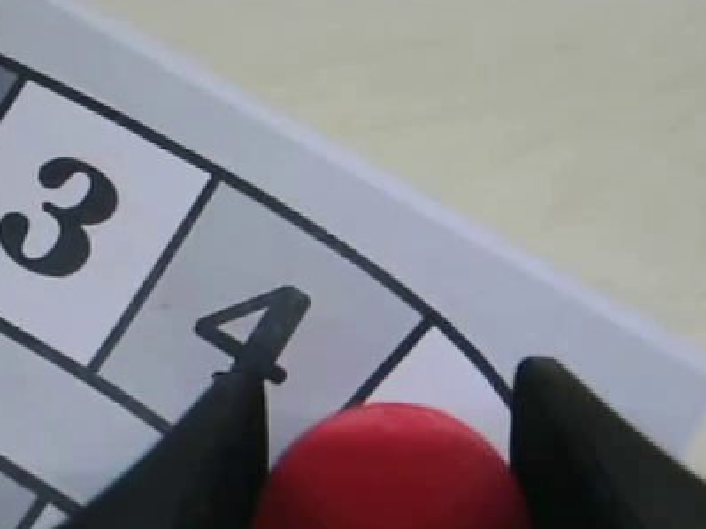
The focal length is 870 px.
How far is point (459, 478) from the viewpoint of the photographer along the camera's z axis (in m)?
0.113

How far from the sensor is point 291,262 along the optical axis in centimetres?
16.9

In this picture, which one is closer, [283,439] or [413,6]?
[283,439]

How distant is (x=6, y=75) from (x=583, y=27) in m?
0.120

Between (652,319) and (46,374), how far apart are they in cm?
11.4

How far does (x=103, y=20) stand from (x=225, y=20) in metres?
0.025

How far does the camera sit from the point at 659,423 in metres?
0.162

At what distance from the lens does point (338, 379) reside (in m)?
0.164

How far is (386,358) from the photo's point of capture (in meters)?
0.165

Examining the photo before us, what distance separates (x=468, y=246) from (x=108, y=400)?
7.4 cm

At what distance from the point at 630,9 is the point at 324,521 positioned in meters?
0.128

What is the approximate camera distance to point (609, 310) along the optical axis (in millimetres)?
167

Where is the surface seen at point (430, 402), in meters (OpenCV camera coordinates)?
(0.014, 0.025, 0.162)

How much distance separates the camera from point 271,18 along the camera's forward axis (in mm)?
182

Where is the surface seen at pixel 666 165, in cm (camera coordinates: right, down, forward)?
(6.3, -2.0, 17.4)

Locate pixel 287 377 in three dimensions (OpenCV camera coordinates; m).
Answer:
(-0.012, 0.021, 0.164)

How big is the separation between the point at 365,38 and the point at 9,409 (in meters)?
0.101

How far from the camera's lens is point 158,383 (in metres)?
0.164

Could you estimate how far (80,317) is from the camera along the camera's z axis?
167 millimetres
